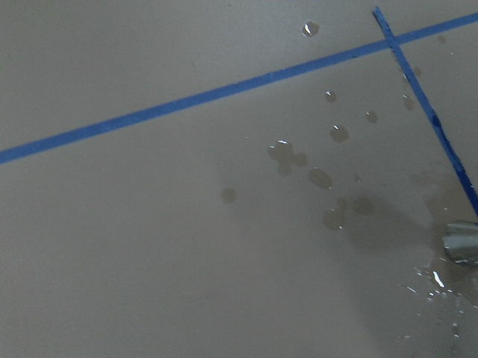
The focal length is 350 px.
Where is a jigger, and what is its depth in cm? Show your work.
Position in the image: (463, 243)
Edges: (460, 221), (460, 264)
Size in the image = 264 − 221 = 43 px
True size ≈ 3.7 cm
Distance from the camera = focal length × true size / size in the image = 350 × 3.7 / 43 = 30.1 cm
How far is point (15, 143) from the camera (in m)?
0.265
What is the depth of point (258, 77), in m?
0.312
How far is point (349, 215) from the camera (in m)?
0.296
